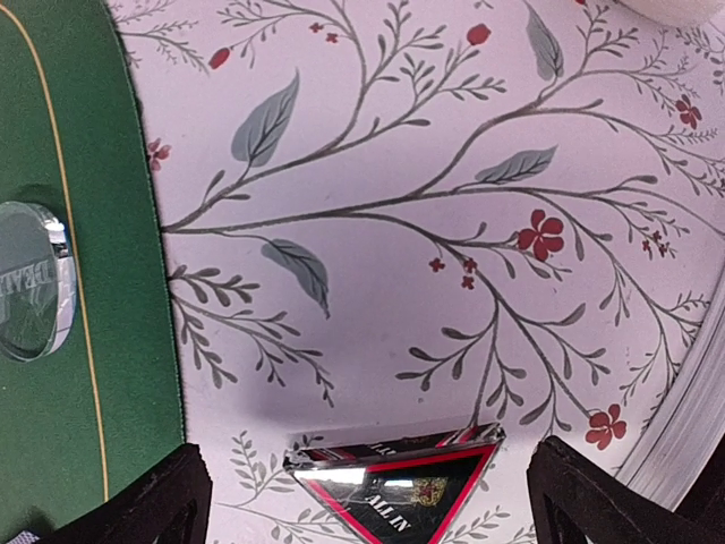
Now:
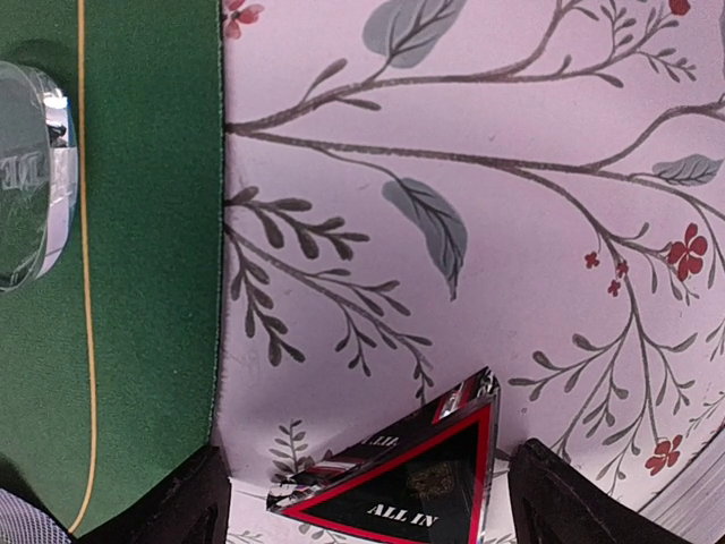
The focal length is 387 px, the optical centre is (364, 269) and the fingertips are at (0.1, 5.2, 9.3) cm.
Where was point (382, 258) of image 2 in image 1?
[271, 297]
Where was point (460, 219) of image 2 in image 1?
[317, 259]
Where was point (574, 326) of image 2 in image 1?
[440, 321]
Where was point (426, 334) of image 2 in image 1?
[316, 348]
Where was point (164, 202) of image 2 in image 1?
[131, 284]
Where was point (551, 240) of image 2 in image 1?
[394, 258]
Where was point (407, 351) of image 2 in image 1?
[306, 363]
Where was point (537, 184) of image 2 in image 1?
[370, 219]
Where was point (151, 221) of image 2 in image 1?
[124, 298]
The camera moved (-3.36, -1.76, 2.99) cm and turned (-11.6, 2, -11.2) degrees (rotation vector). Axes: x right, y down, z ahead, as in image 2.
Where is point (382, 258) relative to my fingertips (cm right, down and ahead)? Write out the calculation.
In image 1: (271, 297)
Lens distortion: small
Without the rotation = (271, 297) rotated by (11.6, -2, 11.2) degrees = (260, 198)
Parallax in x = 260 - 382 = -122 px
Pixels from centre = 260 - 364 = -104 px
Depth = (focal length · move right - pixels from centre · move ahead) / parallax = (387 · (-3.36) - (-104) · 2.99) / (-122) = (-1300.32 - (-310.96)) / (-122) = -989.36 / (-122) = 8.1 cm
Right of the camera = (x - centre x) · depth / focal length = (382 - 364) · 8.1 / 387 = 0.4 cm
Down from the camera = (y - centre y) · depth / focal length = (258 - 269) · 8.1 / 387 = -0.2 cm
From the fingertips = (right, down, depth) - fingertips = (0.4, -0.2, 8.1) - (0.1, 5.2, 9.3) = (0.3, -5.4, -1.2) cm
Between the fingers? no
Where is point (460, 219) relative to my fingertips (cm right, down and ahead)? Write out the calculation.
In image 1: (317, 259)
Lens distortion: small
Without the rotation = (317, 259) rotated by (11.6, -2, 11.2) degrees = (312, 169)
Parallax in x = 312 - 460 = -148 px
Pixels from centre = 312 - 364 = -52 px
Depth = (focal length · move right - pixels from centre · move ahead) / parallax = (387 · (-3.36) - (-52) · 2.99) / (-148) = (-1300.32 - (-155.48)) / (-148) = -1144.84 / (-148) = 7.7 cm
Right of the camera = (x - centre x) · depth / focal length = (460 - 364) · 7.7 / 387 = 1.9 cm
Down from the camera = (y - centre y) · depth / focal length = (219 - 269) · 7.7 / 387 = -1.0 cm
From the fingertips = (right, down, depth) - fingertips = (1.9, -1.0, 7.7) - (0.1, 5.2, 9.3) = (1.8, -6.2, -1.6) cm
Between the fingers? no
